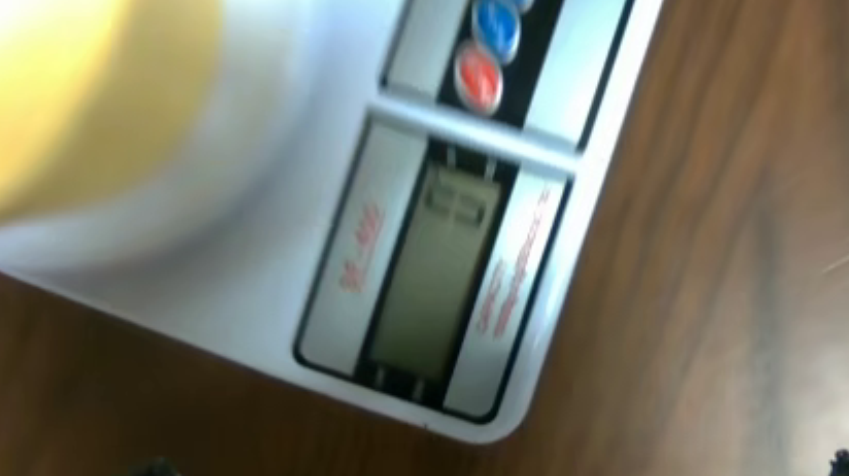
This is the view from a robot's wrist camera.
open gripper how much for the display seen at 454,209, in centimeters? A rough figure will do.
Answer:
Just about 2 centimeters.
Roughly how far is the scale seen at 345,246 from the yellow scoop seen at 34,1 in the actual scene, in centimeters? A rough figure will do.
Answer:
approx 10 centimeters
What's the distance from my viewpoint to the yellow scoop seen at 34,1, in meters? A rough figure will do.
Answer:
Estimated at 0.17 meters.
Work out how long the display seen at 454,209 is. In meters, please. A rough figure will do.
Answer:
0.05 meters or so.
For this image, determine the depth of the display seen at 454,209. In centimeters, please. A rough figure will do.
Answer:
About 17 centimeters from the camera.
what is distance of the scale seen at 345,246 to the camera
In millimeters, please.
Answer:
It's roughly 173 millimeters from the lens.
